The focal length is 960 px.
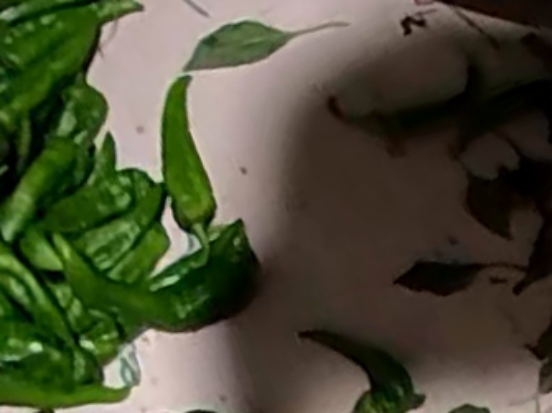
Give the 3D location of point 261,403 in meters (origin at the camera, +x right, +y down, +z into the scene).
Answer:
(-0.007, 0.108, 0.537)

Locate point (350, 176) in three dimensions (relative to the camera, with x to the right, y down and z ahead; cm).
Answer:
(4.4, -1.8, 57.4)

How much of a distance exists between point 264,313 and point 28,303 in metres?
0.124

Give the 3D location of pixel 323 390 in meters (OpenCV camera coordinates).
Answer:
(0.027, 0.101, 0.533)

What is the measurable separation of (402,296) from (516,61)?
0.533 ft

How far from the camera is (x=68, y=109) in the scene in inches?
23.19

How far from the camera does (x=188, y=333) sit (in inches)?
21.70

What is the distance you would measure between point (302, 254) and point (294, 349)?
55mm

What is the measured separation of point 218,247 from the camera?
0.559 metres

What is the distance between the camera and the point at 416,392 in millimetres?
526

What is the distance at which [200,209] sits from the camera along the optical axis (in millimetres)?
556

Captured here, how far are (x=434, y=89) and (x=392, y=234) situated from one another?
3.85 inches

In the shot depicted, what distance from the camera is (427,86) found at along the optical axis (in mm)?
588

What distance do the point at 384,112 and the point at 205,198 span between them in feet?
0.393

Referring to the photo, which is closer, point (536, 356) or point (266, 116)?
point (536, 356)

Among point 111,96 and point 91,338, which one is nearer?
point 91,338

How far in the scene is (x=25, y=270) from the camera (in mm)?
510

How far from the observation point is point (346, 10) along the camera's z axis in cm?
61.9

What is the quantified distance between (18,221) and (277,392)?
0.544ft

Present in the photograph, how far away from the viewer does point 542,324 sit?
534 mm
